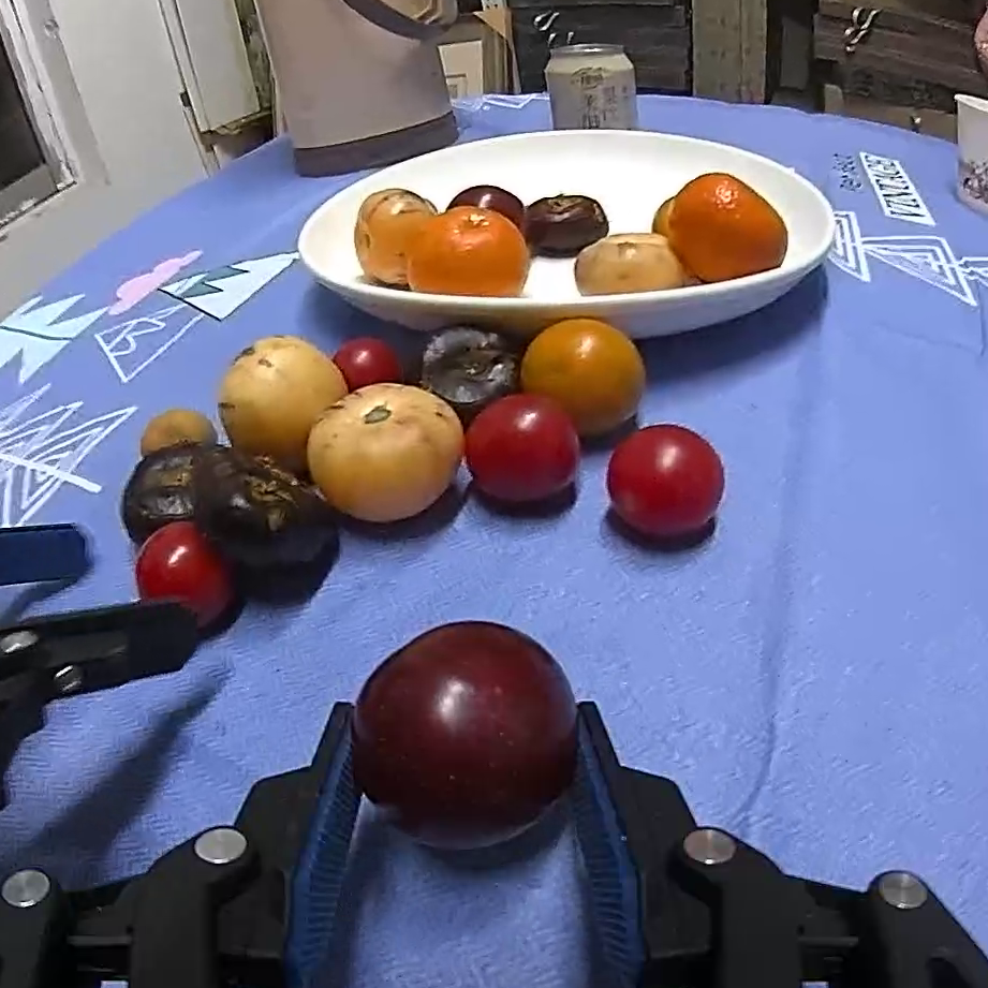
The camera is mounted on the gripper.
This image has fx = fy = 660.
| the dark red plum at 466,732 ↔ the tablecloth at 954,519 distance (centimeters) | 16.6 |
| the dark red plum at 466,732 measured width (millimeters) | 36 |
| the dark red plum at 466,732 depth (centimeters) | 9.7 |
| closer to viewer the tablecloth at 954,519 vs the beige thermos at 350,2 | tablecloth |
